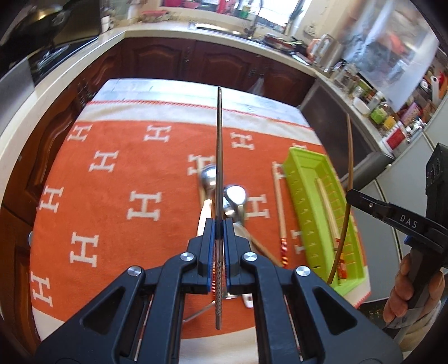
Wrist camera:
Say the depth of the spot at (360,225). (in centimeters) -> The depth is 57.5 cm.
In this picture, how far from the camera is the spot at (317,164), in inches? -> Somewhere near 14.6 in.
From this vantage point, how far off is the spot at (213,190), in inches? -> I'd say 10.5 in.
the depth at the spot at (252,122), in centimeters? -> Its depth is about 41.4 cm.
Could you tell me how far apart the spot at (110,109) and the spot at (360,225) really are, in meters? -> 1.011 m or so.
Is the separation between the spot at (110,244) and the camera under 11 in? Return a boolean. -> true
